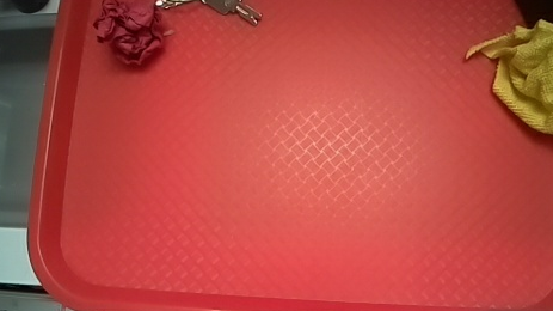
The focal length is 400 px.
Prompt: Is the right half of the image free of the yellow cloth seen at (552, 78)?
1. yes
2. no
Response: 2.

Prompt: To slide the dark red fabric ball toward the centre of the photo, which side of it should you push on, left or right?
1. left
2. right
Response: 1.

